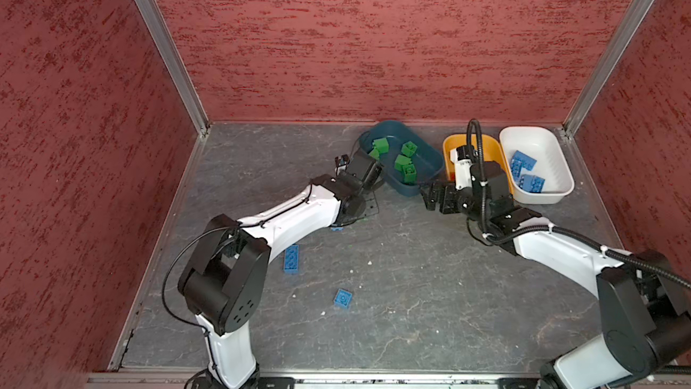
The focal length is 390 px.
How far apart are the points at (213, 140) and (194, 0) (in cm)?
42.2
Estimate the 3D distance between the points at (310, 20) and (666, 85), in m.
0.854
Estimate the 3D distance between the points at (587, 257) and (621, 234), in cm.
64.1
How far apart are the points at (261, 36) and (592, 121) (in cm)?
99.4
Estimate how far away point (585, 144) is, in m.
1.208
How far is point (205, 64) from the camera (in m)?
1.105
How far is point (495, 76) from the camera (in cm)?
111.6
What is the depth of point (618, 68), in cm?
105.3
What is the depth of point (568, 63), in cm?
109.4
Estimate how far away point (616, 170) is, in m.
1.057
